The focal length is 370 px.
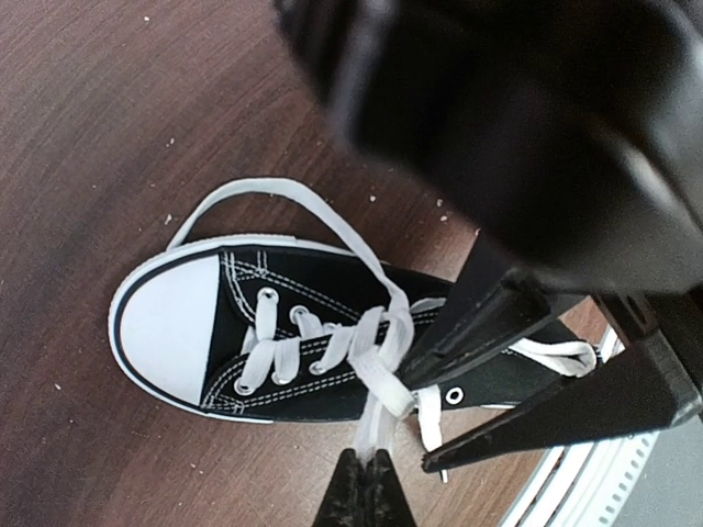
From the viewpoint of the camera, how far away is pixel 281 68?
207 millimetres

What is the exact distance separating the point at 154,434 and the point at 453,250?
20.4 cm

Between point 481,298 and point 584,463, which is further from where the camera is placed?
point 584,463

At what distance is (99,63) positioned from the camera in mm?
181

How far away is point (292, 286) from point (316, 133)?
9.8 centimetres

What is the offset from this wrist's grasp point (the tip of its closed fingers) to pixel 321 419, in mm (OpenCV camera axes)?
(-20, 15, 71)

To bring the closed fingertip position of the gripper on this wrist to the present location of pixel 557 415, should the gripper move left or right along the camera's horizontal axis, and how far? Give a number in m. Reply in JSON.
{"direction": "right", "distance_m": 0.044}

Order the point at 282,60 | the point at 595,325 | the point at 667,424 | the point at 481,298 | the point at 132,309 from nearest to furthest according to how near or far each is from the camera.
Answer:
the point at 667,424 < the point at 481,298 < the point at 132,309 < the point at 282,60 < the point at 595,325

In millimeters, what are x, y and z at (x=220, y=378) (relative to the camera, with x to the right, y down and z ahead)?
(-59, 44, 144)

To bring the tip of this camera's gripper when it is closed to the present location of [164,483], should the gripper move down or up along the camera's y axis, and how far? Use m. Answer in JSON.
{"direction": "down", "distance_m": 0.066}

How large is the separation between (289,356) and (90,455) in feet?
0.49

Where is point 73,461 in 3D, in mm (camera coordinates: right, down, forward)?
(-172, 112, 155)

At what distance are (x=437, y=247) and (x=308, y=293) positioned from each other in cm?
8.8

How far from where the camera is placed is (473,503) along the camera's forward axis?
0.672ft

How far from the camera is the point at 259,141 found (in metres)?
0.20

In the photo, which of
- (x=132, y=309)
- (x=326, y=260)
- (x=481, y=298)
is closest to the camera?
(x=481, y=298)

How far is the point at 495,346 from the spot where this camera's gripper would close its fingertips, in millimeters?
61

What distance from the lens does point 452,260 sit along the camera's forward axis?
21.7cm

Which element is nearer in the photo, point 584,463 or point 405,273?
point 405,273

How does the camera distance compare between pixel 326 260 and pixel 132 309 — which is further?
pixel 326 260

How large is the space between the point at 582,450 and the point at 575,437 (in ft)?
0.72

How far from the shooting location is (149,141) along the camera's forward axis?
0.609 feet

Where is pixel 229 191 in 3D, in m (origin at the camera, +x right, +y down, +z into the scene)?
(-0.073, -0.046, 0.193)

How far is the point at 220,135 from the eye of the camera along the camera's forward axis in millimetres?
195

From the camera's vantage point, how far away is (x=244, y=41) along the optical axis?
0.20 metres

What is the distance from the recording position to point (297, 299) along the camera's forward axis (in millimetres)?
168

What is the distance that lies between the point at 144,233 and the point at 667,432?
45.0 cm
